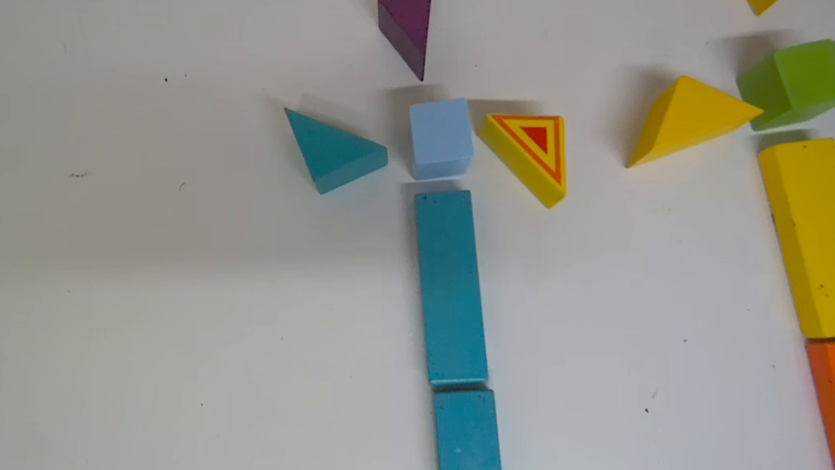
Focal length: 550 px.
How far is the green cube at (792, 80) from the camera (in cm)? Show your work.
True size ≈ 3.4 cm
Opposite edges: (781, 50), (806, 120)
Size in the image = √((806 - 781)² + (120 - 50)²) = 74 px
Distance from the camera = focal length · true size / size in the image = 550 · 3.4 / 74 = 25.3 cm
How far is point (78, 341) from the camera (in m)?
0.296
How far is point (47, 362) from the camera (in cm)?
29.5
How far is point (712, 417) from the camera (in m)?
0.266
